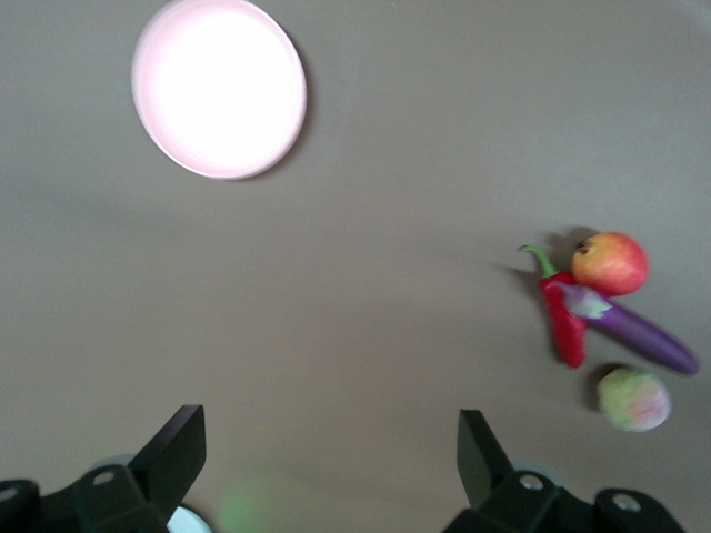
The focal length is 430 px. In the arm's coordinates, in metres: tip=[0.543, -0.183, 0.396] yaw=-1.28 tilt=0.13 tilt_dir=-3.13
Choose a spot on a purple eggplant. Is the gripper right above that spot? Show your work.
Purple eggplant: pixel (603, 313)
Going straight down, the gripper lands at: (361, 255)
Gap right in the picture ≈ 0.279 m
Gap up in the picture ≈ -0.062 m
Picture right, in the arm's axes = (cos(yaw), sin(yaw)) = (cos(-1.28), sin(-1.28)) = (0.287, -0.958)
Picture up, in the arm's axes = (-sin(yaw), cos(yaw)) = (0.958, 0.287)
Move = gap right × picture right + gap up × picture up = 0.279 × (0.287, -0.958) + (-0.062) × (0.958, 0.287) = (0.021, -0.285) m
New position = tip + move = (0.543, -0.183) + (0.021, -0.285) = (0.564, -0.468) m
Distance to move = √(0.021² + (-0.285)²) = 0.286 m
Lined up (within 0.02 m)? 0.286 ≥ 0.02, so no
